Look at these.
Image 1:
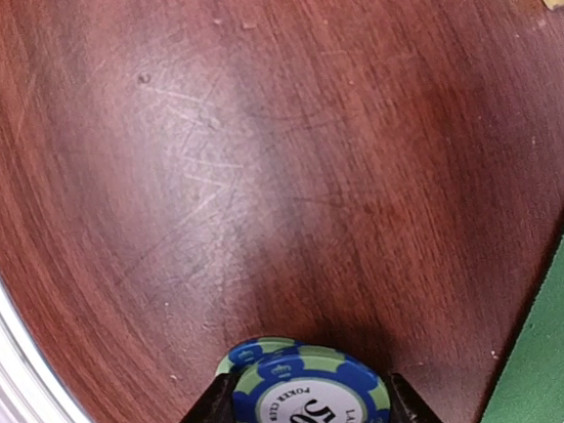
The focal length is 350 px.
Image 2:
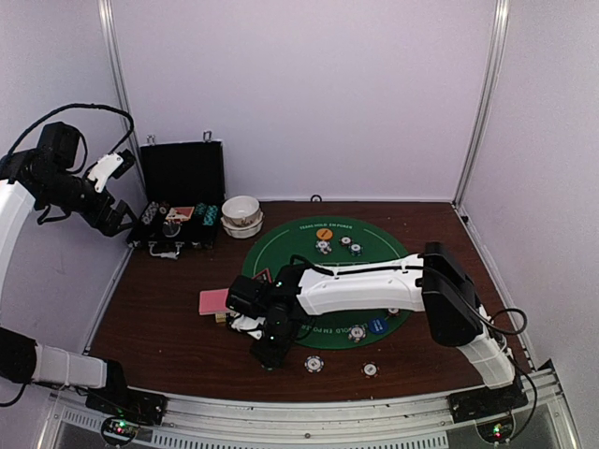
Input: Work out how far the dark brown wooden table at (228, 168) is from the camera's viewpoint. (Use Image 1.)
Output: Around 8.4 centimetres.
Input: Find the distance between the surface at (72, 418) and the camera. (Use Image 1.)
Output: Around 12.1 centimetres.
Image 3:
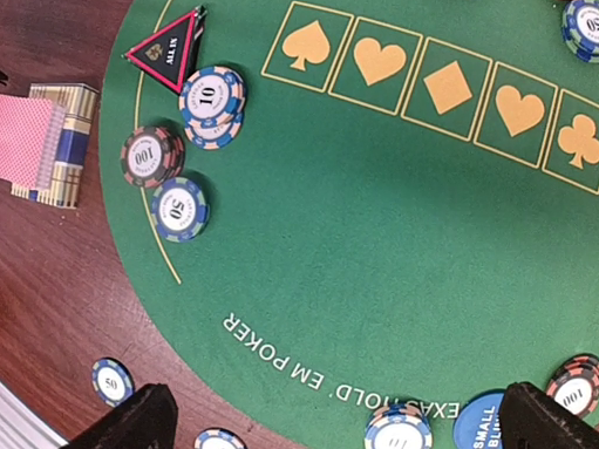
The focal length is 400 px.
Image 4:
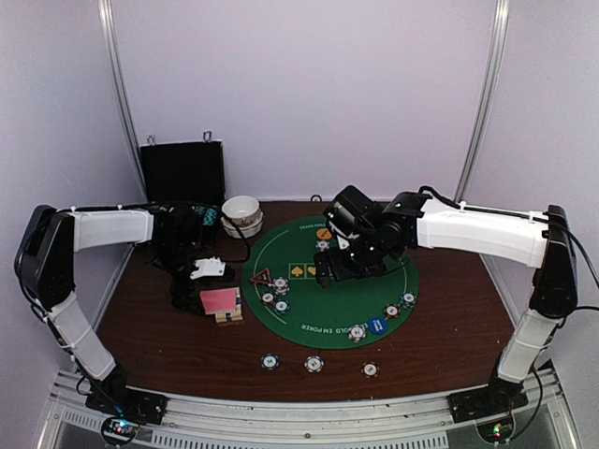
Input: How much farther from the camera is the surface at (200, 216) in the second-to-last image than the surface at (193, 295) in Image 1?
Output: 14.1 centimetres.
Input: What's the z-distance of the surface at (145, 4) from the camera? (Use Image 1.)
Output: Around 7.7 centimetres.
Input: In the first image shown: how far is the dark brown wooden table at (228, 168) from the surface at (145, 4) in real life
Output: Around 5.1 centimetres.
